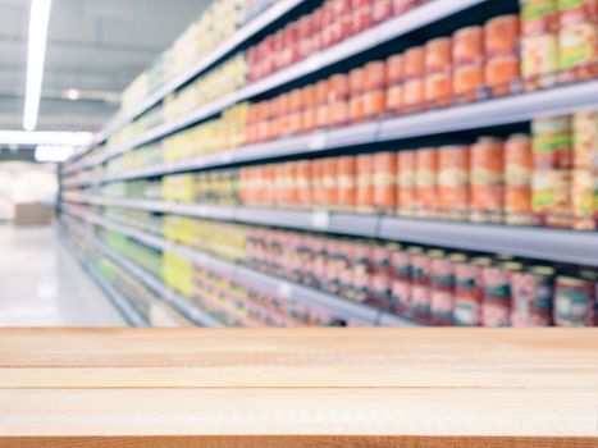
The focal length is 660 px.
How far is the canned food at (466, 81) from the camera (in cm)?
170.1
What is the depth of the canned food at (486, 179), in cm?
163.1
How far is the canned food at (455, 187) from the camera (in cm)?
173.9
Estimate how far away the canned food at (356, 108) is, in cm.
224.0
